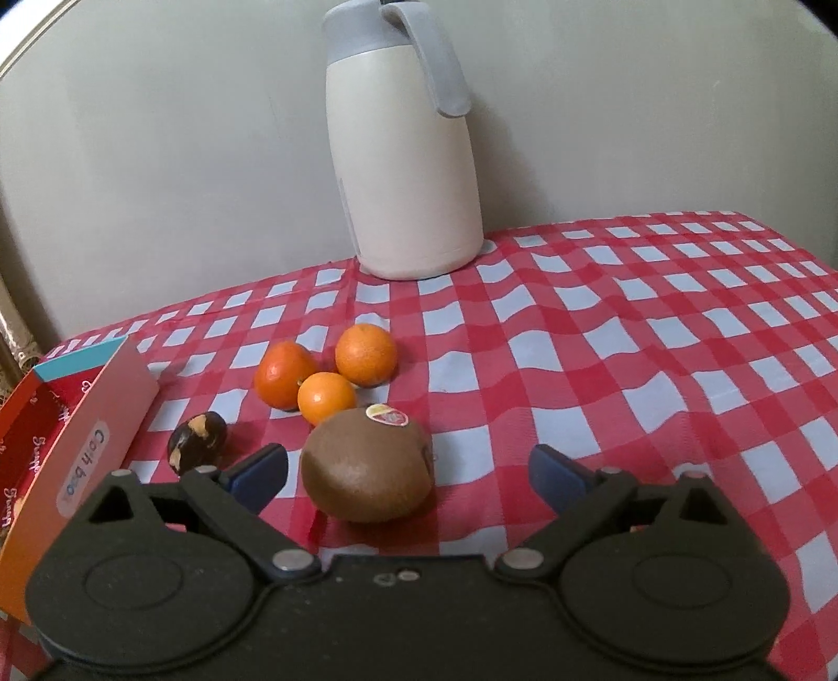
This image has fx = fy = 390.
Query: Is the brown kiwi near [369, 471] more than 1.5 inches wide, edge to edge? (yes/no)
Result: Yes.
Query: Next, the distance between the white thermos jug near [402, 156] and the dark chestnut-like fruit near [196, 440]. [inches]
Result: 10.1 inches.
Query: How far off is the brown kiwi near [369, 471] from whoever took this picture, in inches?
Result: 5.8 inches.
